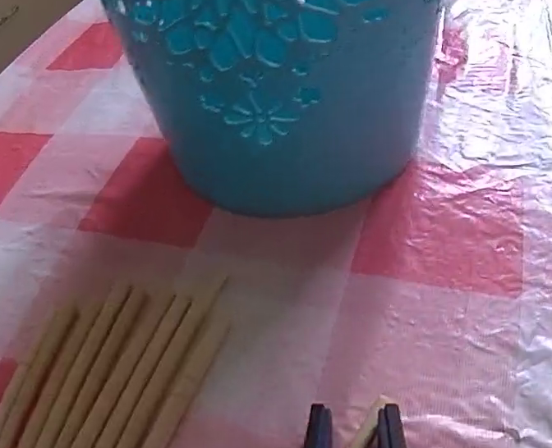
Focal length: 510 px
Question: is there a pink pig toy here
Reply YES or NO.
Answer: NO

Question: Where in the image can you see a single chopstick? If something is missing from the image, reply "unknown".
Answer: (361, 440)

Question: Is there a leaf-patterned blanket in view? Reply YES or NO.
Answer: NO

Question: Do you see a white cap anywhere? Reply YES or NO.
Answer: NO

